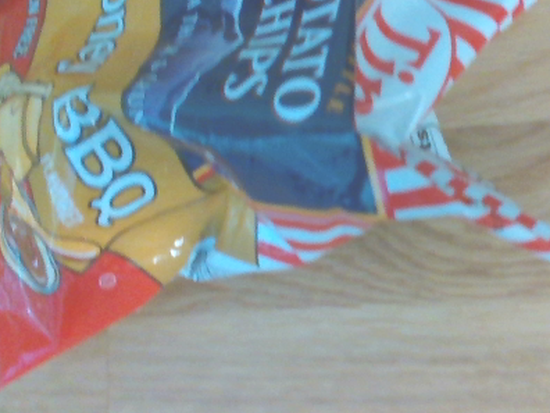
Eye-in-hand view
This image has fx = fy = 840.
Does the camera see the bag @ (x=254, y=113) from a shorter distance than pixel (x=475, y=346)? Return a boolean.
true
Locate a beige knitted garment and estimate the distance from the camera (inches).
I can't find the beige knitted garment in this picture.
